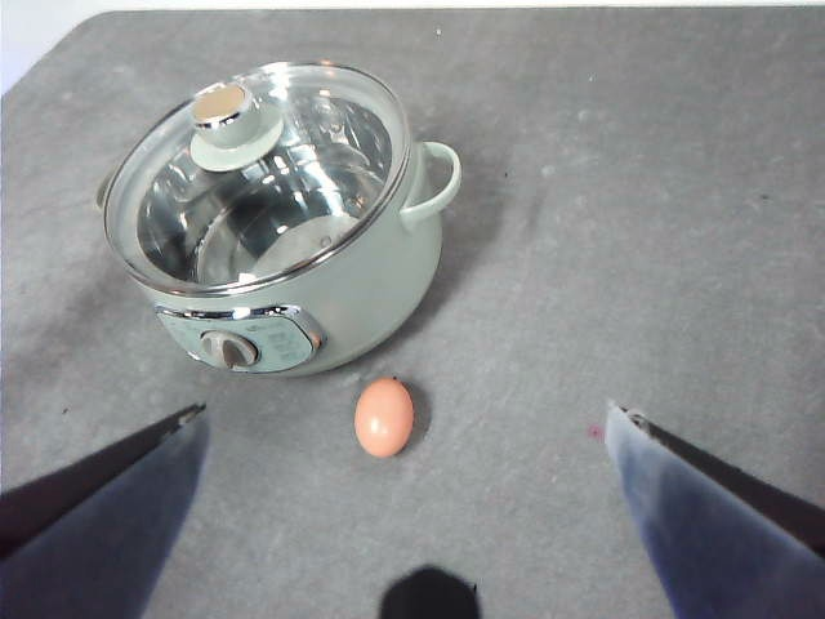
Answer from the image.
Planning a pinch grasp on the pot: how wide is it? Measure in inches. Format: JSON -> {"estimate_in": 9.4}
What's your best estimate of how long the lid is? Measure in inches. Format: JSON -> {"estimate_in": 9.3}
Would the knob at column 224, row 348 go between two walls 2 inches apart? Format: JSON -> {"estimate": true}
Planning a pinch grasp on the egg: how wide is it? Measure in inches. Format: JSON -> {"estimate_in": 1.6}
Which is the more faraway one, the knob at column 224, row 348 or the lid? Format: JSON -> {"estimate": "lid"}
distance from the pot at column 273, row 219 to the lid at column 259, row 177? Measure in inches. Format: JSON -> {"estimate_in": 1.7}
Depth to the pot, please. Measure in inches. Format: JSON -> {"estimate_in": 21.1}
